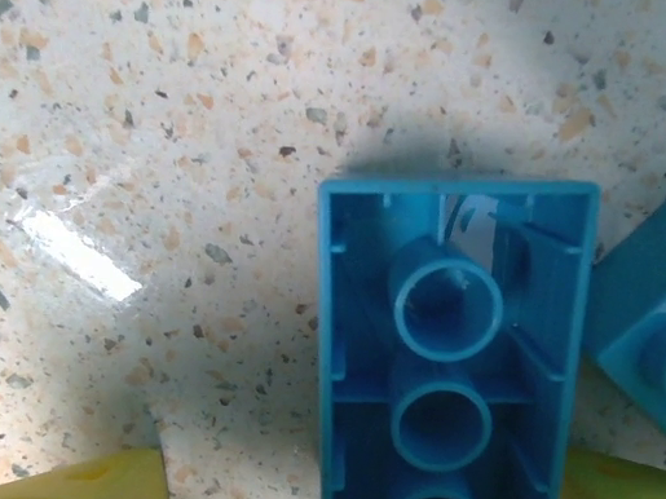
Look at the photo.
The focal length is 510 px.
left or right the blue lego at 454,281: right
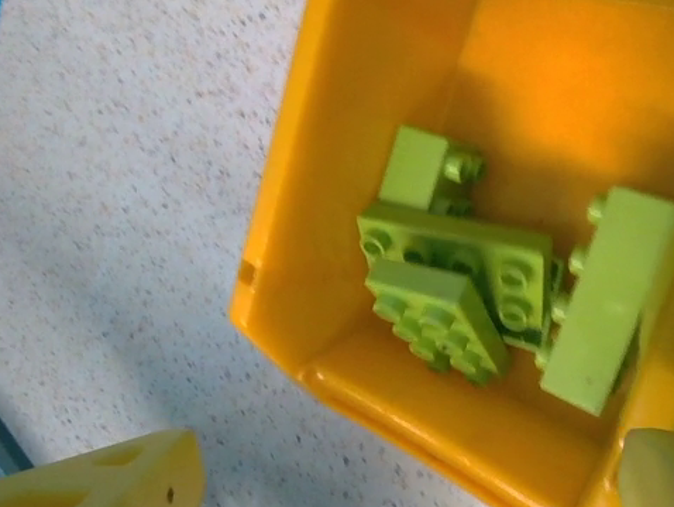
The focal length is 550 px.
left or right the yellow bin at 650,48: right
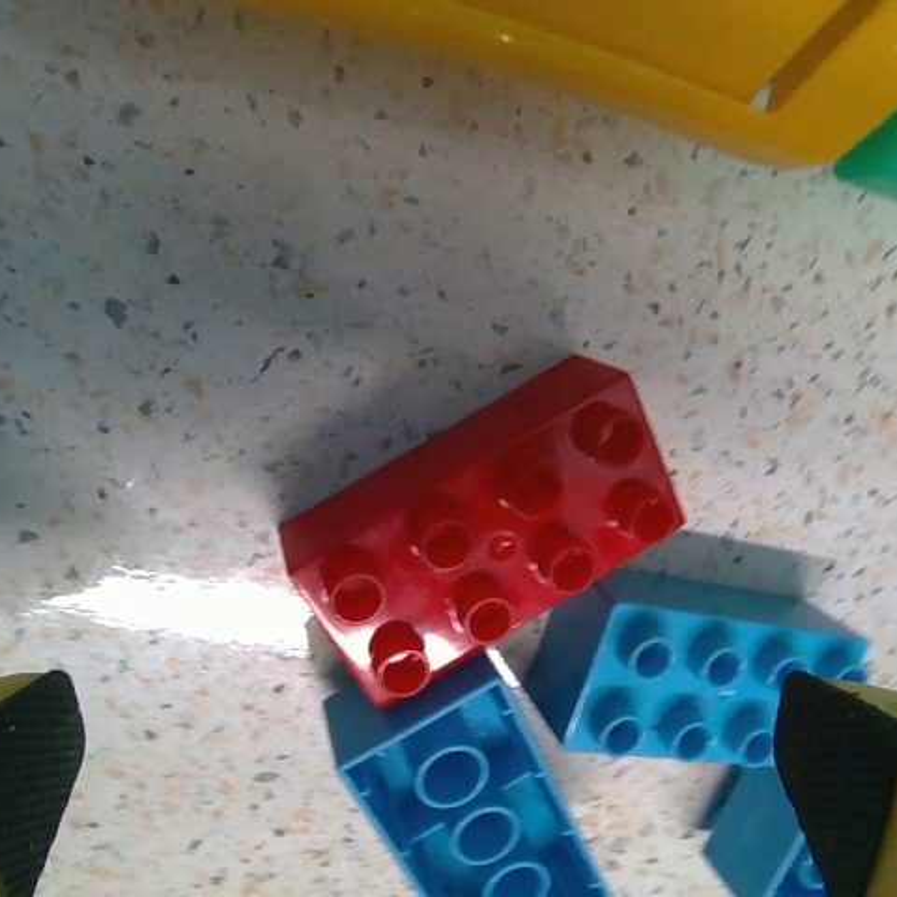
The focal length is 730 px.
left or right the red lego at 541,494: right
